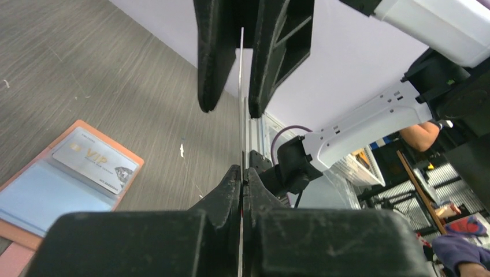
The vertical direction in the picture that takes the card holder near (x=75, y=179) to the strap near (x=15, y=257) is down.
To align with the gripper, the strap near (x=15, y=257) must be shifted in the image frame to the right.
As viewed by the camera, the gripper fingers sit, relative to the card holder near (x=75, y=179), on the right.
